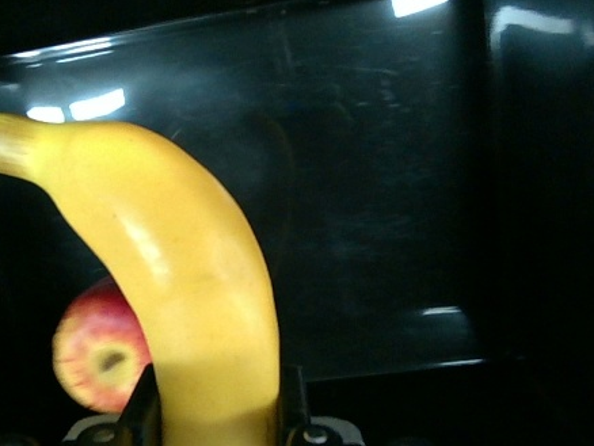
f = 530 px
Could you check if the surface at [46, 282] is closer to the camera than 5.3 in? Answer yes or no.
No
Could you check if the surface at [273, 76] is closer to the camera than 5.5 in? Answer yes or no.
No
Could you check if the surface at [540, 75] is closer to the camera than 20 in? Answer yes or no.
Yes
Could you check if the surface at [577, 342] is closer to the camera than 5 in? Answer yes or no.
No
Could you check if the surface at [380, 21] is closer to the camera than 6 in? Answer yes or no.
No
